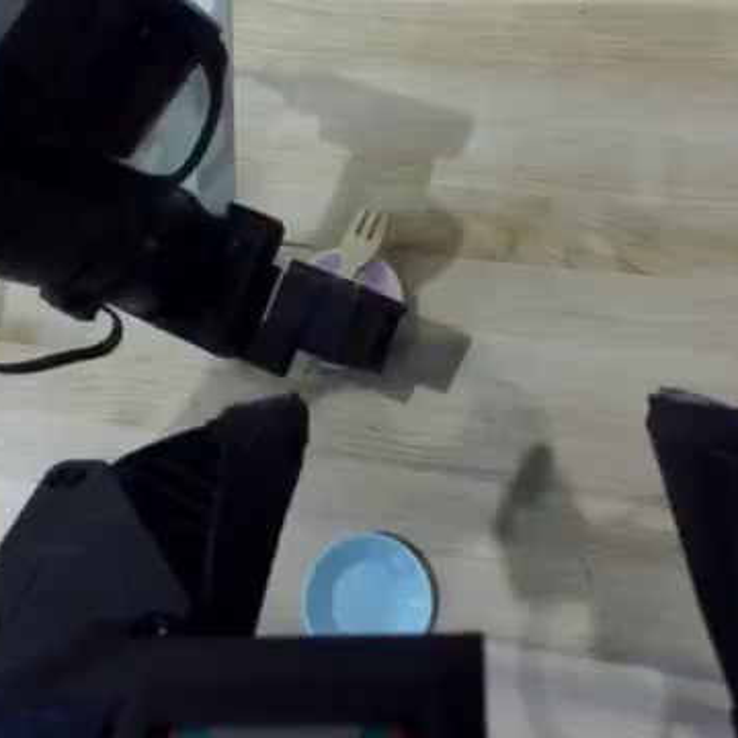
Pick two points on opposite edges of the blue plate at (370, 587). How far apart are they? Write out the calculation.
Physical span: about 7.8 cm
Edge pixels: (306, 583), (435, 583)
Apparent span = 435 - 306 = 129 px
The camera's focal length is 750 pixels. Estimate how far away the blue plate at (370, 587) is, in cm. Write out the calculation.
Distance from the camera = focal length * physical span / apparent span = 750 * 7.8 / 129 = 45.3 cm
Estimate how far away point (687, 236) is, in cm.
45.7
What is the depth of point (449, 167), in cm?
49.4
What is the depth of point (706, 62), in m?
0.48
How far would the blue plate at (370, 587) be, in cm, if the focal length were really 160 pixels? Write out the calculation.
Distance from the camera = focal length * physical span / apparent span = 160 * 7.8 / 129 = 9.7 cm
